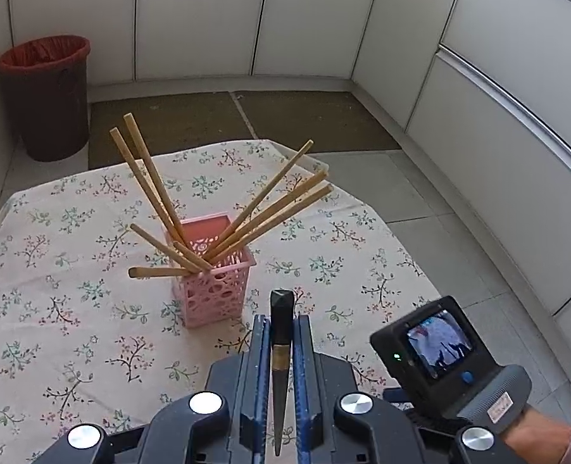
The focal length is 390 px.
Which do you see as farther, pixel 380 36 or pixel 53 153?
pixel 380 36

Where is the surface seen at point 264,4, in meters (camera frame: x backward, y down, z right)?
(-1.106, -0.734, -0.068)

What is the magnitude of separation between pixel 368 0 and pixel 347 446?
1.444 m

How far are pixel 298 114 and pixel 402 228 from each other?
0.570 metres

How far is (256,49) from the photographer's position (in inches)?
48.41

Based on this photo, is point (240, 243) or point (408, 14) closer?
point (240, 243)

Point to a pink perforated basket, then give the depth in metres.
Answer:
[215, 290], 0.394 metres

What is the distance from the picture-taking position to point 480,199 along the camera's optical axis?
960mm

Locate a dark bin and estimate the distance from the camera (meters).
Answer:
(47, 97), 0.810 meters

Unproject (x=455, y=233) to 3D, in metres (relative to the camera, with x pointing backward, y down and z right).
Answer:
(-1.041, 0.005, 0.484)

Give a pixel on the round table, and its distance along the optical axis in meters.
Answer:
(44,262), 0.441 meters

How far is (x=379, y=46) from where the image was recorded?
1.235 metres

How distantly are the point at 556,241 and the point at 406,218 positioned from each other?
422 millimetres

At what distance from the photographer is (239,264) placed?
378 millimetres

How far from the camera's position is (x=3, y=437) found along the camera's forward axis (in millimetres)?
281

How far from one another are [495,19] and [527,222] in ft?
1.695

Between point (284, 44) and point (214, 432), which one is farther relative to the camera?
point (284, 44)

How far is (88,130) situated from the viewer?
107.0 centimetres

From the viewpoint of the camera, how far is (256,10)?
1113mm

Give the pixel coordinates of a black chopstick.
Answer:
(282,363)

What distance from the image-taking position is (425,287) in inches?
20.84
